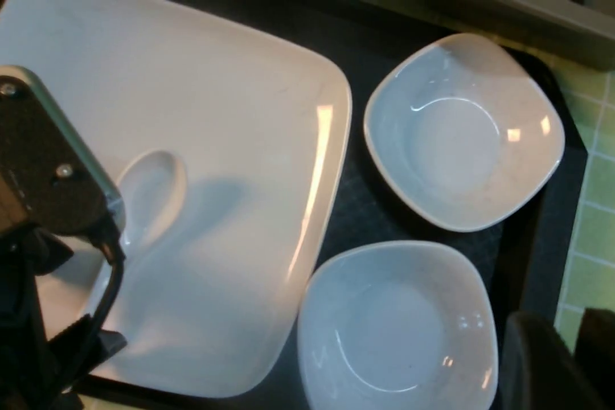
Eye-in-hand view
width of the small white dish at [464, 131] (centimetres)? 12.7 centimetres
What distance separates the small white dish at [464, 131] from the spoon at [152, 178] (centimetres)? 21.7 centimetres
Estimate the camera's range to the small white dish at [464, 131]. (Unit: centimetres) 37.6 centimetres
